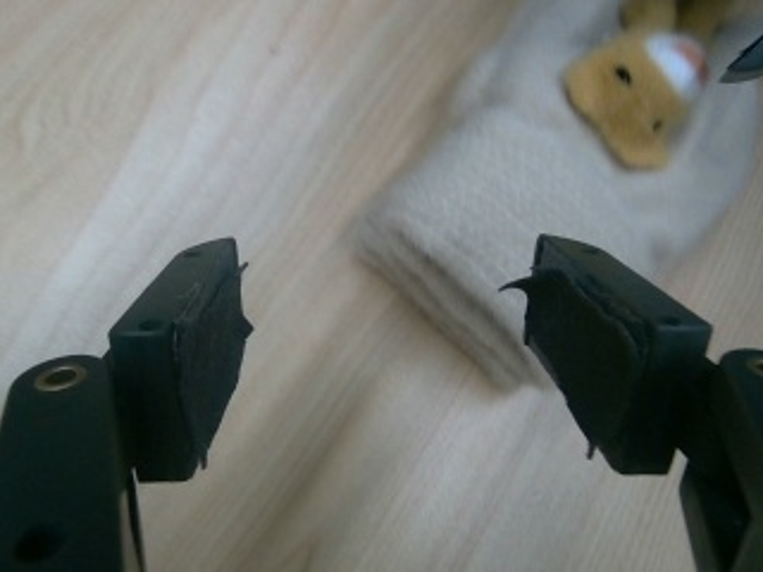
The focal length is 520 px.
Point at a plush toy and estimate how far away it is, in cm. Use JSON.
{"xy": [635, 82], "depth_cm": 14.4}
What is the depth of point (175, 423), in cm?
7.7
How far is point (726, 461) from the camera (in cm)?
6.4
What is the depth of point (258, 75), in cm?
19.3
